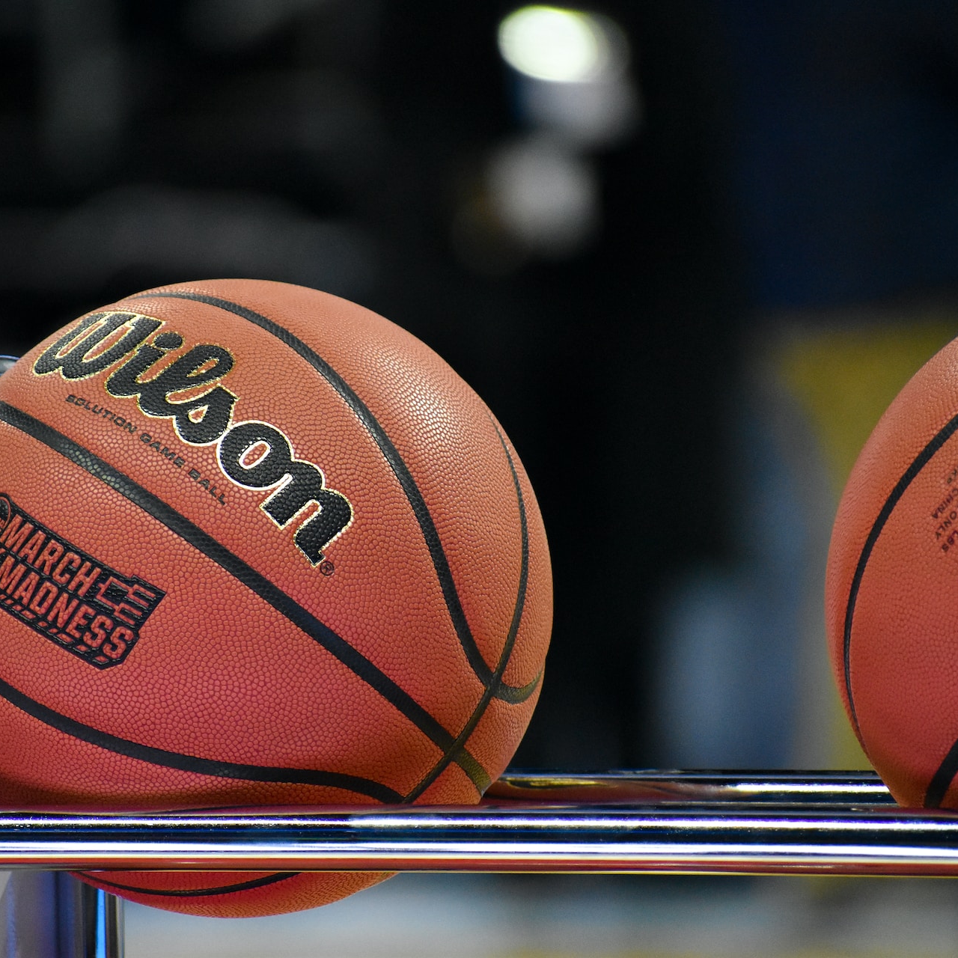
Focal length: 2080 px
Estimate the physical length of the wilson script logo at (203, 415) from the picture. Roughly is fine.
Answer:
That's around 13 centimetres.
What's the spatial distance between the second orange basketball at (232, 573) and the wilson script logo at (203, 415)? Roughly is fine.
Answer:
They're about 6 centimetres apart.
